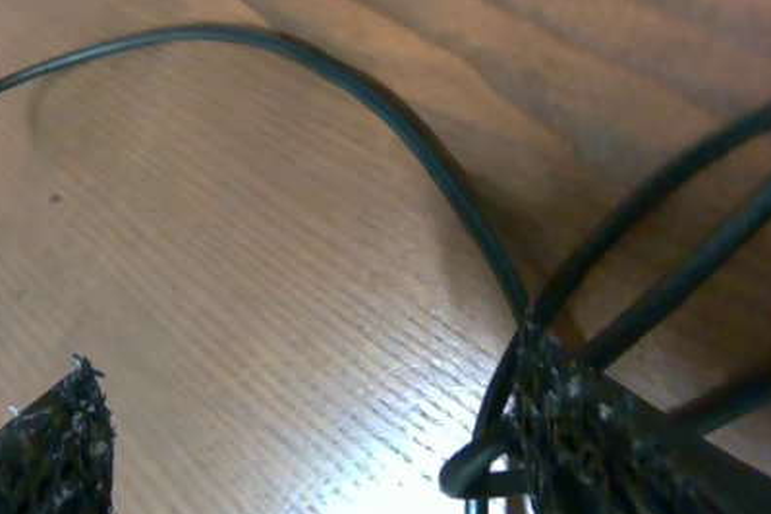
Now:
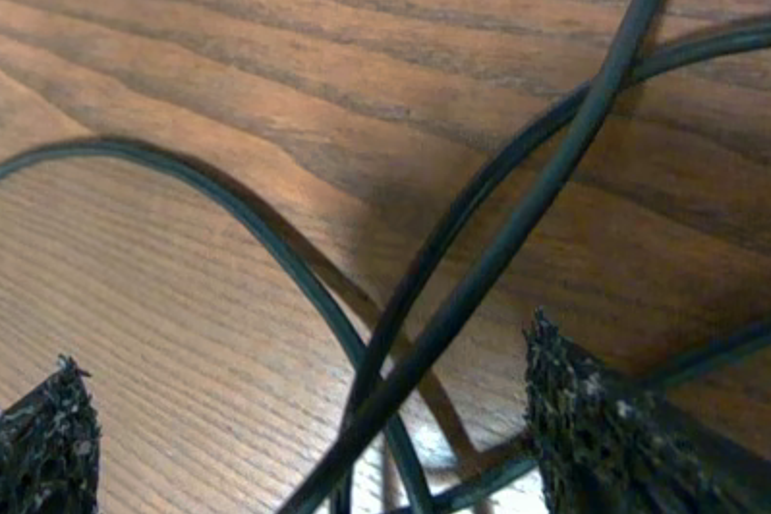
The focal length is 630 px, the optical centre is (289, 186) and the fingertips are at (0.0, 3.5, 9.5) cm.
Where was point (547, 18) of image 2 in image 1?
out of view
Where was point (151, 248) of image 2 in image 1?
[307, 142]
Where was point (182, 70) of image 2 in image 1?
out of view
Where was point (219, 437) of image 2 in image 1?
[348, 333]
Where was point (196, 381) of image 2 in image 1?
[333, 277]
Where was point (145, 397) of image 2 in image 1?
[276, 283]
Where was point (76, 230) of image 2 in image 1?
[225, 111]
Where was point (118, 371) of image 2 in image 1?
[250, 254]
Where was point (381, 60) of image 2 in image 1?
out of view
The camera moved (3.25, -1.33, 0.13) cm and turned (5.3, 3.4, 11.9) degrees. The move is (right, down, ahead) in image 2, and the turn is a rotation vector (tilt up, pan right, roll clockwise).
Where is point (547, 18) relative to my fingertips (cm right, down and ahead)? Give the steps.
Same point in image 1: out of view, so can't triangulate
Depth by eye ≈ 12.9 cm
Right of the camera = (x - centre x) × depth / focal length = (547 - 289) × 12.9 / 630 = 5.3 cm
Down from the camera = (y - centre y) × depth / focal length = (18 - 186) × 12.9 / 630 = -3.4 cm
Offset = (right, down, depth) - fingertips = (5.3, -3.4, 12.9) - (0.0, 3.5, 9.5) = (5.3, -6.9, 3.4) cm
If I closed now, would that point be between the fingertips? no
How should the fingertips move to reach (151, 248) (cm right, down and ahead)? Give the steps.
Same point in image 1: (307, 142)
Lens distortion: small
With the camera's turn undone = (307, 142) rotated by (-5.3, -3.4, -11.9) degrees = (266, 201)
Shift in x = 266 - 151 = 115 px
Pixels from centre = 266 - 289 = -23 px
Depth = (focal length × move right - pixels from centre × move ahead) / shift = (630 × 3.25 - (-23) × 0.13) / 115 = (2047.5 - (-2.99)) / 115 = 2050.49 / 115 = 17.8 cm
Right of the camera = (x - centre x) × depth / focal length = (151 - 289) × 17.8 / 630 = -3.9 cm
Down from the camera = (y - centre y) × depth / focal length = (248 - 186) × 17.8 / 630 = 1.8 cm
Offset = (right, down, depth) - fingertips = (-3.9, 1.8, 17.8) - (0.0, 3.5, 9.5) = (-3.9, -1.7, 8.3) cm
If I closed now, would that point be between the fingertips? no
